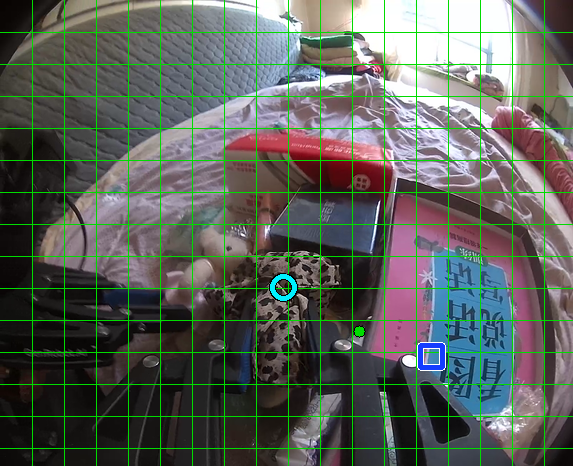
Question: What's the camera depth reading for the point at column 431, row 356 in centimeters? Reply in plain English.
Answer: Roughly 12.7cm from the viewpoint.

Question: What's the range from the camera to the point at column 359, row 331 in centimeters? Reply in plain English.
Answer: It's about 12.1cm away.

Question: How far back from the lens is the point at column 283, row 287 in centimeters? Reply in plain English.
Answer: The depth is 11.6cm.

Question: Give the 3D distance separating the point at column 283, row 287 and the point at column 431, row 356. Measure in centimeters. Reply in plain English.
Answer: About 13.3cm.

